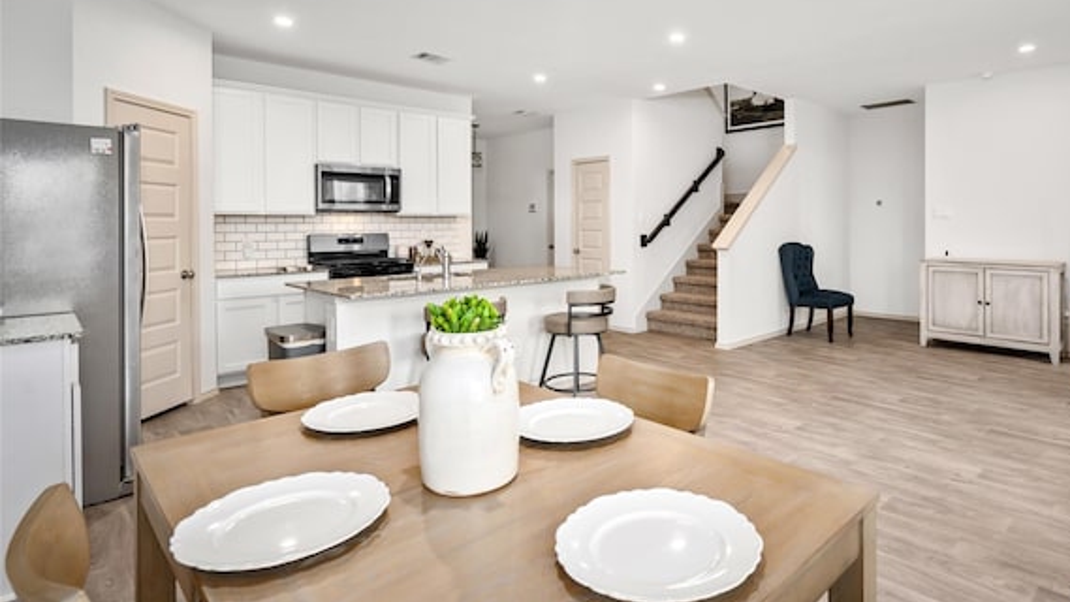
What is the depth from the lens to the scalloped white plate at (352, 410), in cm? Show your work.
Edges: (300, 423), (418, 404)
Real span across the line of sight ≈ 31.9 cm
Apparent span = sqrt((418 - 300)^2 + (423 - 404)^2) = 120 px
Focal length ≈ 600 px
Depth = focal length * real span / apparent span = 600 * 31.9 / 120 = 159.5 cm
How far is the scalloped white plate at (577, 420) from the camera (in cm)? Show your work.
Edges: (518, 420), (634, 420)
Real span across the line of sight ≈ 29.8 cm
Apparent span = 634 - 518 = 116 px
Depth = focal length * real span / apparent span = 600 * 29.8 / 116 = 154.1 cm
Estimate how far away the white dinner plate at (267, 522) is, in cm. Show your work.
Edges: (169, 549), (391, 497)
Real span across the line of sight ≈ 38.6 cm
Apparent span = sqrt((391 - 169)^2 + (549 - 497)^2) = 228 px
Depth = focal length * real span / apparent span = 600 * 38.6 / 228 = 101.6 cm
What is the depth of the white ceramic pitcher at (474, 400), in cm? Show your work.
Edges: (469, 333), (468, 497)
Real span across the line of sight ≈ 30.7 cm
Apparent span = sqrt((469 - 468)^2 + (497 - 333)^2) = 164 px
Depth = focal length * real span / apparent span = 600 * 30.7 / 164 = 112.3 cm
